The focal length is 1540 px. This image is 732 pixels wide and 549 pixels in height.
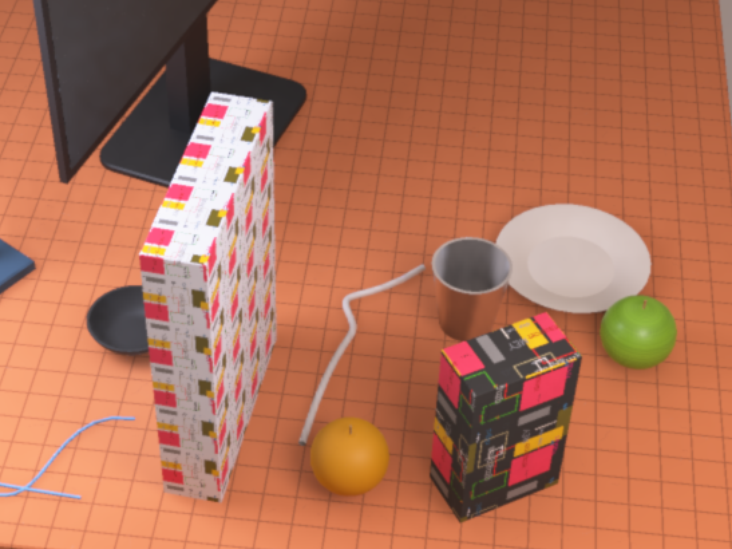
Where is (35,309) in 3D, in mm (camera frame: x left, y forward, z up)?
(328, 1526, -35)

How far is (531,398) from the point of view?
1.276 metres

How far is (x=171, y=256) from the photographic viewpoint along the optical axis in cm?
116.2

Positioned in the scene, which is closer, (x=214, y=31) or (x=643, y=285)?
(x=643, y=285)

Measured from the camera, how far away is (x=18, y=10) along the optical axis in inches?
74.09

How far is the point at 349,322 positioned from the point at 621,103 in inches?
18.82

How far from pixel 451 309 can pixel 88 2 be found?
44.3 centimetres

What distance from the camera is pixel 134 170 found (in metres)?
1.663

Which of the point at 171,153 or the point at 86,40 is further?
the point at 171,153

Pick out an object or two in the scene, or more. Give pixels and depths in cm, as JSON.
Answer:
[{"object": "plate", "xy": [574, 257], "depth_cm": 159.5}, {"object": "box", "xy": [212, 295], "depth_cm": 119.2}, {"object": "monitor", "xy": [125, 47], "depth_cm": 146.7}]

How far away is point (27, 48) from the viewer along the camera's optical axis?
1.827 m

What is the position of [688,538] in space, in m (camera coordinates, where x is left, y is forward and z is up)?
(-0.284, 1.352, -0.232)

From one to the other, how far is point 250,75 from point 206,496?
1.976ft

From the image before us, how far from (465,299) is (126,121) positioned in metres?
0.489

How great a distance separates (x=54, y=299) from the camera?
1.537 meters

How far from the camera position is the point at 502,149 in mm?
1721

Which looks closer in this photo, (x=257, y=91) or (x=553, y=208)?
(x=553, y=208)

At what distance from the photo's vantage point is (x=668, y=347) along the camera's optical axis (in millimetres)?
1458
